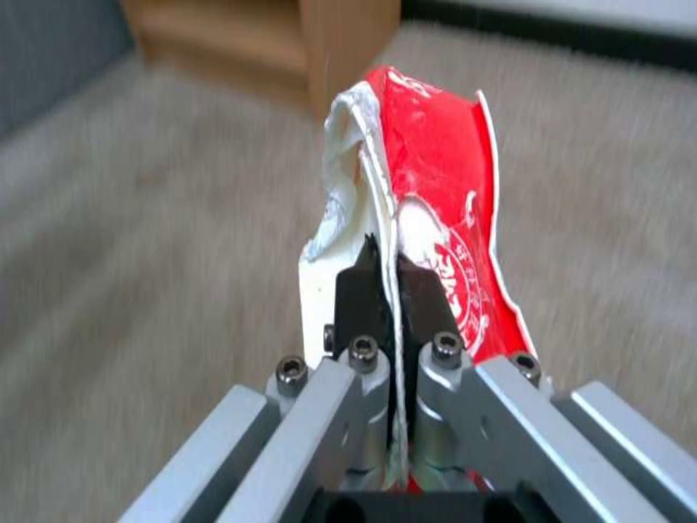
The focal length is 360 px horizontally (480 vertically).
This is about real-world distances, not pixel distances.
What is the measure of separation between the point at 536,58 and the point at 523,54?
0.84 inches

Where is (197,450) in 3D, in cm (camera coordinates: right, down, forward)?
(-2.9, 2.7, 6.6)

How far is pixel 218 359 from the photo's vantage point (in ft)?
1.072

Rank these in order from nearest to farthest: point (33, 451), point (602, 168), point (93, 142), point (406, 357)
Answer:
point (406, 357) < point (33, 451) < point (602, 168) < point (93, 142)

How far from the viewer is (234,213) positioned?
0.430 meters

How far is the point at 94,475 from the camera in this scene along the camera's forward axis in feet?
0.917

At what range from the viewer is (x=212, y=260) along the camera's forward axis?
15.42 inches

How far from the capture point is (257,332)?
0.340 m

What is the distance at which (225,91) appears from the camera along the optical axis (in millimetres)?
592

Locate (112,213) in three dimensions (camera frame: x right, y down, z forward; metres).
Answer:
(-0.296, -0.046, 0.441)

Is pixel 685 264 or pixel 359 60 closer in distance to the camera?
pixel 685 264

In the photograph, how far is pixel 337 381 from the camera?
0.079 metres

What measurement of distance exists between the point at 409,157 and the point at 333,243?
0.143 ft

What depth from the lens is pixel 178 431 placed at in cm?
29.4

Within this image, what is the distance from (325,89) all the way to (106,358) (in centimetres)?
37.9

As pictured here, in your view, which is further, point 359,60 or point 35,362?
point 359,60

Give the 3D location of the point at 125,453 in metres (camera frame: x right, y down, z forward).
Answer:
(-0.182, 0.117, 0.287)

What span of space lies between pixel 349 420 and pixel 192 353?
0.968ft

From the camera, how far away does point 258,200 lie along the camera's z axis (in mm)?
440

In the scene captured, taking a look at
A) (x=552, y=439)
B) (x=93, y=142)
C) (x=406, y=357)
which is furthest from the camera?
(x=93, y=142)

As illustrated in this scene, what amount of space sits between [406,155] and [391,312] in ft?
0.197

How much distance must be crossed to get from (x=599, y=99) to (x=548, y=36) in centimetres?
15.5

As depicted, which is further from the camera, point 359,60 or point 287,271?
point 359,60
